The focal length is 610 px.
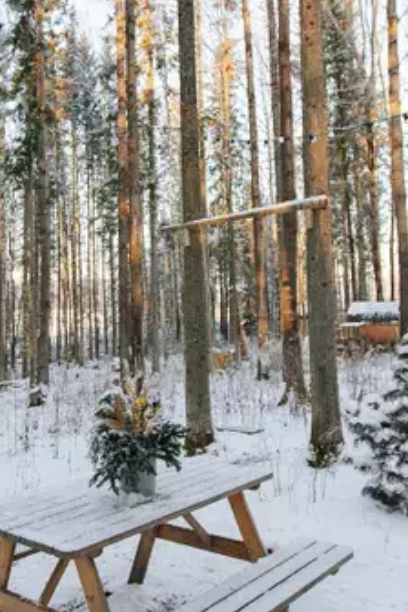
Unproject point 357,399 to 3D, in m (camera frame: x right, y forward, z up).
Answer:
(2.10, 9.10, -1.27)

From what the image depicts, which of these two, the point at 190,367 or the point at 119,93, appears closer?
the point at 190,367

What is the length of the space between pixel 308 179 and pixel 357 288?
971 inches

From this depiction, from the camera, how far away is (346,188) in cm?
2576

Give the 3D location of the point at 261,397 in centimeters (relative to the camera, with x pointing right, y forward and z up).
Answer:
(91, 1072, -151)

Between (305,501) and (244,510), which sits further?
(305,501)

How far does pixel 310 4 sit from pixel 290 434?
16.4 feet

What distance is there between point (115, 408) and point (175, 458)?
0.46 metres

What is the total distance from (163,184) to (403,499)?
23.9 meters

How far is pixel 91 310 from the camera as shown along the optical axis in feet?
107

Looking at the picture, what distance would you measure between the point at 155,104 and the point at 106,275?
2350cm

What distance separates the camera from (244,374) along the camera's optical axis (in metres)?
14.3

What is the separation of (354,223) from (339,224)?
3.42 metres

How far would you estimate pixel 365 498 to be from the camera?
18.3 ft

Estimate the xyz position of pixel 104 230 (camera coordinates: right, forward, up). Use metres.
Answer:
(-4.87, 28.94, 3.73)

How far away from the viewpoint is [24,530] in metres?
2.95

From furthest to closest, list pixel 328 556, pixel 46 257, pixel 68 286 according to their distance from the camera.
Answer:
pixel 68 286 > pixel 46 257 > pixel 328 556

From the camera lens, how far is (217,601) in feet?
9.50

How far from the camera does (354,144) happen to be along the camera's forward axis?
81.2 ft

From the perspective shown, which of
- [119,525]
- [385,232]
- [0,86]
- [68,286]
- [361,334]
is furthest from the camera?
[385,232]

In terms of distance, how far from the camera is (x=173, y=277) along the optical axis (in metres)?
33.5

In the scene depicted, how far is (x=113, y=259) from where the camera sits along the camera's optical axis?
30168 millimetres

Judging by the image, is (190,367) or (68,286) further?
(68,286)
